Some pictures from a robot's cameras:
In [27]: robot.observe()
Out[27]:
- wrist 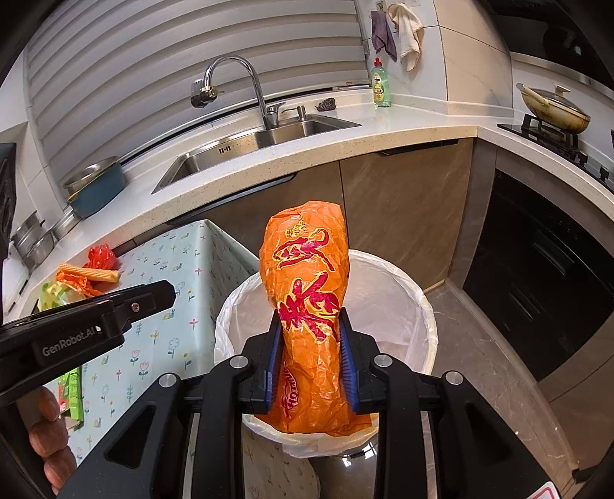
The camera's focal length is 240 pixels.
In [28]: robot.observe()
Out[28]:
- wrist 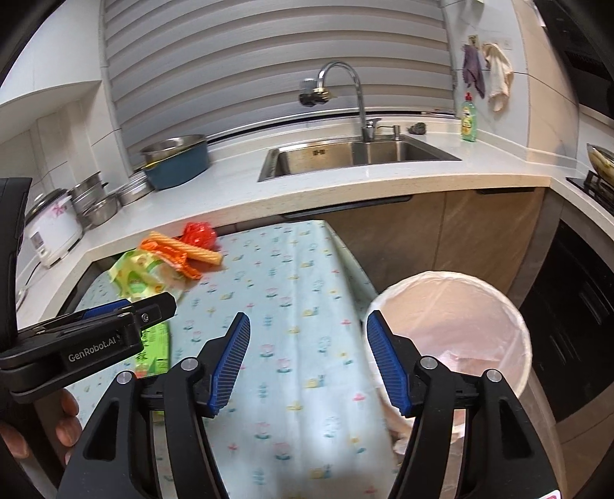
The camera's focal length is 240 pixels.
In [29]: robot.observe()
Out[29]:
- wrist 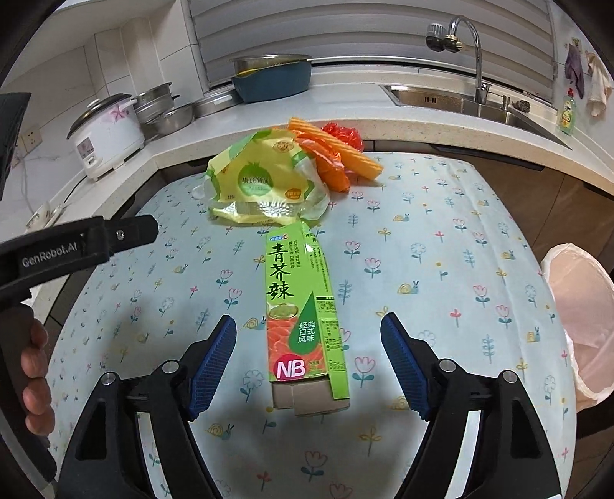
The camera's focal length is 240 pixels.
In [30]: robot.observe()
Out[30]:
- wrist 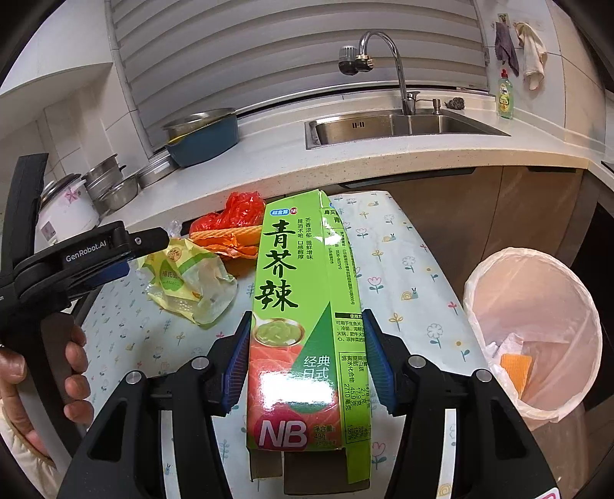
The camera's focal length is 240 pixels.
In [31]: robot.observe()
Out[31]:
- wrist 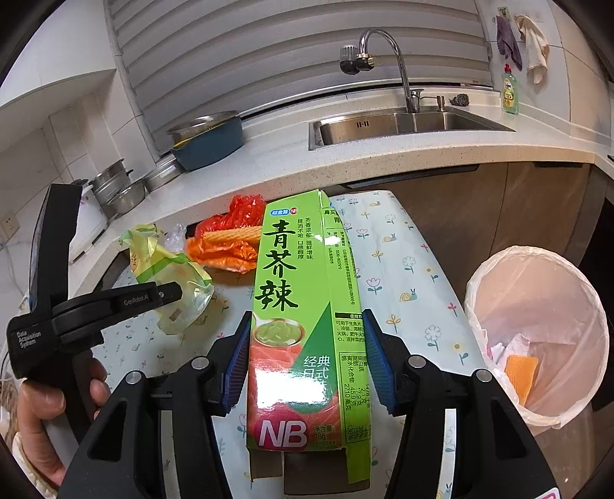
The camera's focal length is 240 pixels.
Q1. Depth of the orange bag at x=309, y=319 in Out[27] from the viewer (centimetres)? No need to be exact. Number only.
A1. 10

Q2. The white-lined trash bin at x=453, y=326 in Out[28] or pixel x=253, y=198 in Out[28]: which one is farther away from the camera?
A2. pixel x=253, y=198 in Out[28]

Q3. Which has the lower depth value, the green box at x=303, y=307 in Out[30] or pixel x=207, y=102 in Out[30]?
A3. green box at x=303, y=307 in Out[30]

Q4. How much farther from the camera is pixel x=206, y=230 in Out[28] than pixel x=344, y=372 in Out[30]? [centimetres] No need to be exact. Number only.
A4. 33

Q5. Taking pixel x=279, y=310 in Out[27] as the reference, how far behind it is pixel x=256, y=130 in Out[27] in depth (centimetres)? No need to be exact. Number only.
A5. 71

